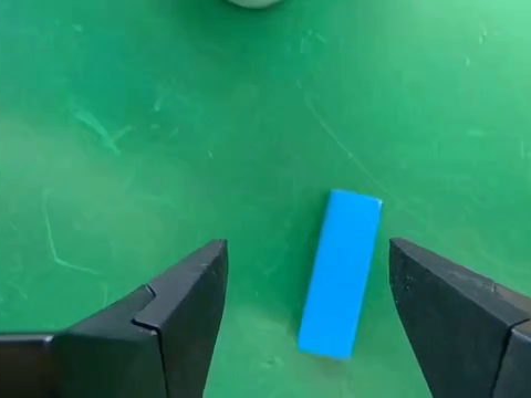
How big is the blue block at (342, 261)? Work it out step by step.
True span ≈ 7.5 cm
Opposite edges: (323, 355), (356, 194)
Span in the image = √((356 − 323)² + (355 − 194)²) = 164 px
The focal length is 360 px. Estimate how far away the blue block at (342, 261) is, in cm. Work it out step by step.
Distance = focal length × true span / span in the image = 360 × 7.5 / 164 = 16.5 cm
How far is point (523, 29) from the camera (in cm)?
18.9
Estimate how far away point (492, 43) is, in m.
0.188
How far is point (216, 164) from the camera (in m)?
0.188
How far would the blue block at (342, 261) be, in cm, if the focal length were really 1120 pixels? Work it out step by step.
Distance = focal length × true span / span in the image = 1120 × 7.5 / 164 = 51.2 cm
